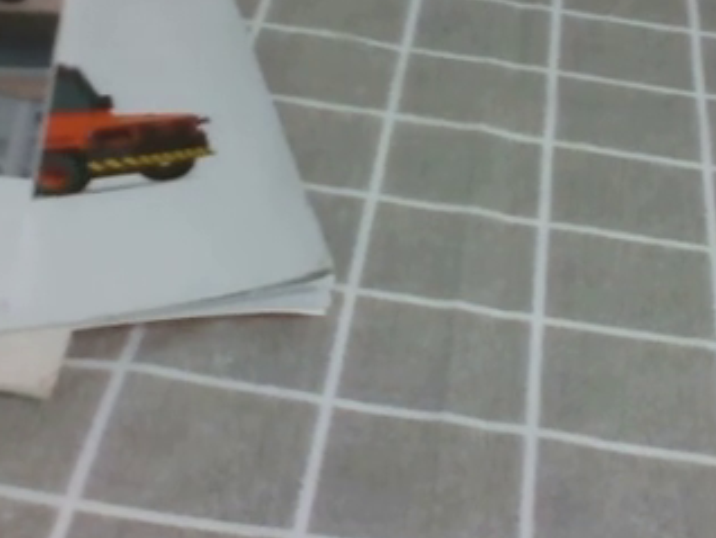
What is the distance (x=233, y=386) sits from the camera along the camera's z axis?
322mm

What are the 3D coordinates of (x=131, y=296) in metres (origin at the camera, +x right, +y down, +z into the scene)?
(-0.054, 0.006, 0.329)

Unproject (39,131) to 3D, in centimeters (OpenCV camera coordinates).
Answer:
(-8.5, -3.7, 37.0)

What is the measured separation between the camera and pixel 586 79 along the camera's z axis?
43.3cm

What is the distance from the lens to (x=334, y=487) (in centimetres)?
30.4

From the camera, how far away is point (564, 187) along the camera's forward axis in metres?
0.391

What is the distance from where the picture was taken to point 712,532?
30.8 cm

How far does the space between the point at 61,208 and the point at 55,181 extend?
1.1 centimetres

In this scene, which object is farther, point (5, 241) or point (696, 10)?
point (696, 10)

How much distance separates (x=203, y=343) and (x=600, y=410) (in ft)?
0.319

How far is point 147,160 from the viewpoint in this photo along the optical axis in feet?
1.201

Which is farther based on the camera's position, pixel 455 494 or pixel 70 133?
pixel 70 133

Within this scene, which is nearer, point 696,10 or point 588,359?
point 588,359

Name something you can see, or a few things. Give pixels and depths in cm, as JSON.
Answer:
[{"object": "loose sheets", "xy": [34, 111], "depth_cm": 37.6}]

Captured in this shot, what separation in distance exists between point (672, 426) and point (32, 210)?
0.547 feet

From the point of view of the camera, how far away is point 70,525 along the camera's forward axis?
29.0cm

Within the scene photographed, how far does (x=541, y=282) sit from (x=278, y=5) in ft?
0.474

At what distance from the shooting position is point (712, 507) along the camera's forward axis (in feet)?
1.027
